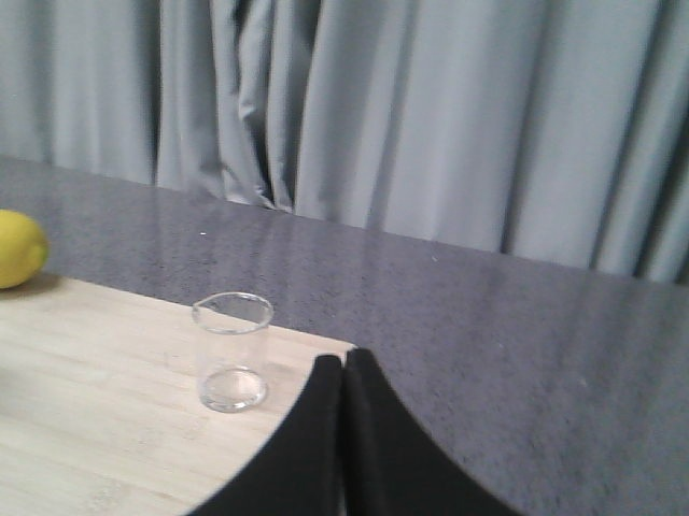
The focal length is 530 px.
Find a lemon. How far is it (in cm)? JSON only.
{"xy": [23, 237], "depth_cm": 42.2}
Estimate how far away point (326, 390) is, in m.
0.094
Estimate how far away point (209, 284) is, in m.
0.529
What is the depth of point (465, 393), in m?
0.403
